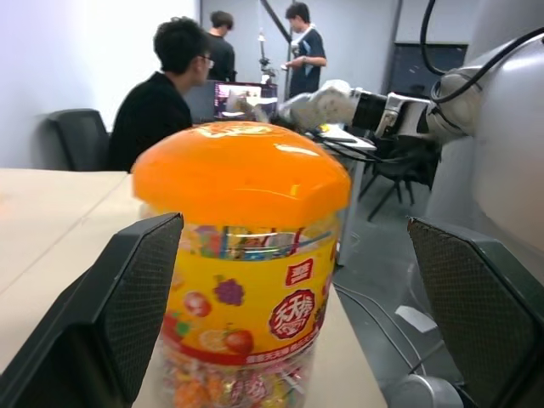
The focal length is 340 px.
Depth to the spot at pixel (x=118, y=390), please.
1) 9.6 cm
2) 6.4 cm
2)

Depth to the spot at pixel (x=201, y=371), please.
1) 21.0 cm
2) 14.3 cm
1)

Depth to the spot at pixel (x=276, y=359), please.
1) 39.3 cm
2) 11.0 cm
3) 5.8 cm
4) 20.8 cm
4)

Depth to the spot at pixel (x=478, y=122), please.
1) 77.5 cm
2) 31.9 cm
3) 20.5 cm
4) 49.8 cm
2)

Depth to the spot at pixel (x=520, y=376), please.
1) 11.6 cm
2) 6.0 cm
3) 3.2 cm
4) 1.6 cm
2)

